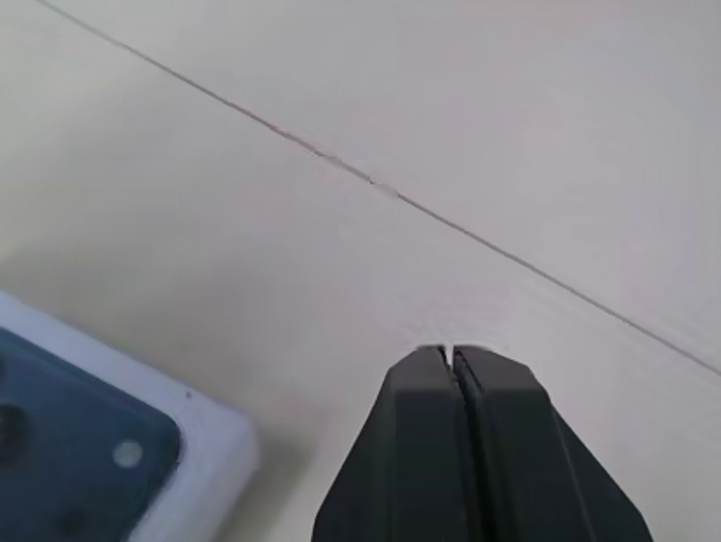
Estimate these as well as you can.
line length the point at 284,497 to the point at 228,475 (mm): 32
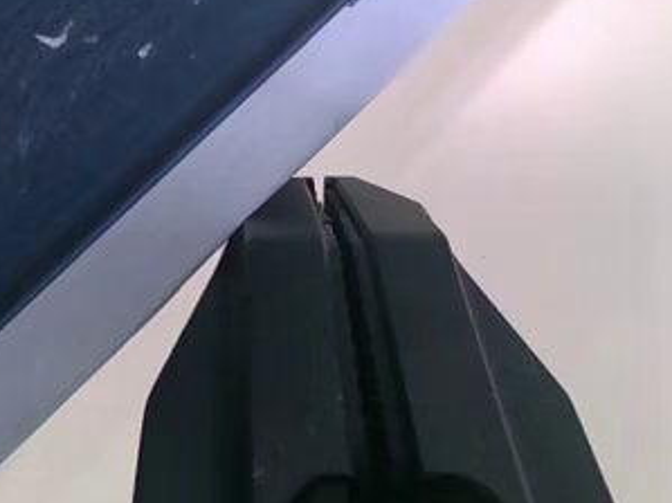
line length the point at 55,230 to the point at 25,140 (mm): 9
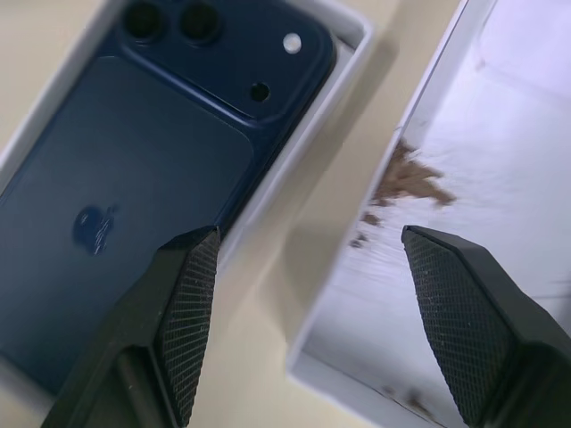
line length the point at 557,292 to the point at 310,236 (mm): 101
